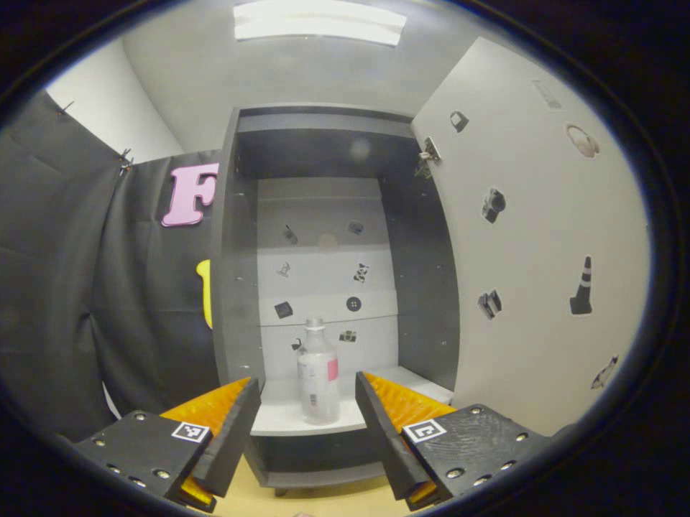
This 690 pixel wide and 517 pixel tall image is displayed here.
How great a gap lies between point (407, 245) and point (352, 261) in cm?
15.4

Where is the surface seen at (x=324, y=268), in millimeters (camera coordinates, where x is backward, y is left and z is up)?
(-595, 53, -29)

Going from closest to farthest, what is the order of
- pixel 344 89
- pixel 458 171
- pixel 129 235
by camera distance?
pixel 458 171 < pixel 129 235 < pixel 344 89

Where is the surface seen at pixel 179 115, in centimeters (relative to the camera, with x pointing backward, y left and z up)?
(-148.9, 164.9, 177.3)

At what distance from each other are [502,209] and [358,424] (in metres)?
0.414

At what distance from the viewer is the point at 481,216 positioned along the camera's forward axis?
28.8 centimetres

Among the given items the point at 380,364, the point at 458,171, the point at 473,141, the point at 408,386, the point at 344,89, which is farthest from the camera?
the point at 344,89

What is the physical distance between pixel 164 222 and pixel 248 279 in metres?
0.622

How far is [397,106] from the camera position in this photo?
6.040ft

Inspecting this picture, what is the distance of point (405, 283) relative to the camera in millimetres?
560

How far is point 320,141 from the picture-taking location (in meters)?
0.427

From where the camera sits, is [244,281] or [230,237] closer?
[230,237]

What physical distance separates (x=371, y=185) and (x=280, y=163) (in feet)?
0.969

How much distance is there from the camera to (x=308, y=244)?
0.604 m

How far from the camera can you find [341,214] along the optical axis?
644mm

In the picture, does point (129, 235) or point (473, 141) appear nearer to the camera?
point (473, 141)

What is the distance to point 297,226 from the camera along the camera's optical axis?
61.2 centimetres

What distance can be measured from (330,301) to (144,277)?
703mm

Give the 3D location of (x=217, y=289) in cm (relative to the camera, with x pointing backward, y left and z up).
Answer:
(-23.7, 14.8, -4.2)

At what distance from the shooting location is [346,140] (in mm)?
431

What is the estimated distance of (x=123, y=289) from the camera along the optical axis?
0.563 m

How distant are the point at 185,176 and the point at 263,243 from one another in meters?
0.634
